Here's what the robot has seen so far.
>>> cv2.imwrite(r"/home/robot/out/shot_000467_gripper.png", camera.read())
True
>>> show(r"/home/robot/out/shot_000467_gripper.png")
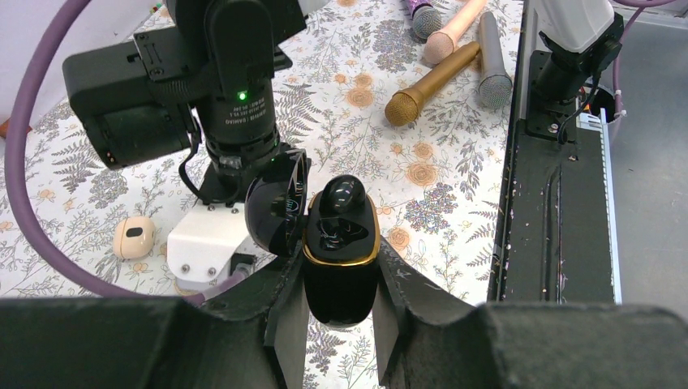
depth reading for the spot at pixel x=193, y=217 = 0.27 m
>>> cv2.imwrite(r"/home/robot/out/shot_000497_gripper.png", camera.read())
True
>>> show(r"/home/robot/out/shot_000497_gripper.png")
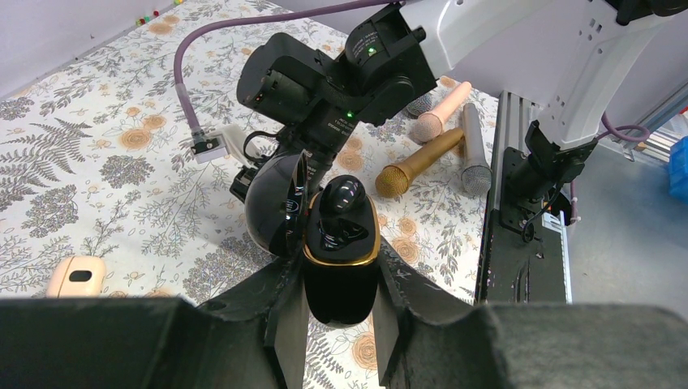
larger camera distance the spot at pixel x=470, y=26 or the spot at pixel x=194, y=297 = the spot at pixel x=194, y=297
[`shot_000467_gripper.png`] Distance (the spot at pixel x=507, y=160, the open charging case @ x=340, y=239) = 0.47 m
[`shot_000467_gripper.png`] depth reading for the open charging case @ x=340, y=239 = 0.10 m
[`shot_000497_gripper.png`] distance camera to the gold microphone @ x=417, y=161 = 0.55 m
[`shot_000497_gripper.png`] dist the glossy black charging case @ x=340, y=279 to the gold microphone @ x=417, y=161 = 0.47 m
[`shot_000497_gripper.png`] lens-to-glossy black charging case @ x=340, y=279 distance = 0.10 m
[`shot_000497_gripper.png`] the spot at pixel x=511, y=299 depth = 0.48 m
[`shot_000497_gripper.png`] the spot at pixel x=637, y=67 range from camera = 0.69 m
